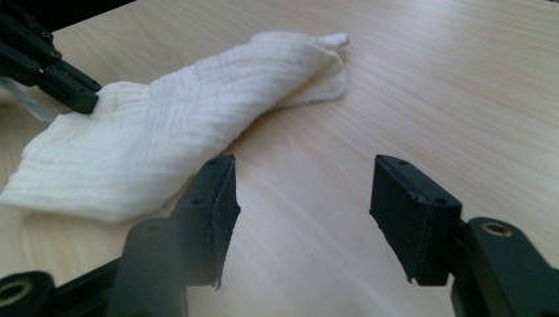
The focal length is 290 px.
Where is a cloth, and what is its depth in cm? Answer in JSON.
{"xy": [183, 124], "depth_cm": 19.8}
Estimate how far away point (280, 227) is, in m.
0.17
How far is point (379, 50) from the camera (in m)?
0.28
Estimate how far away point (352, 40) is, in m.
0.30
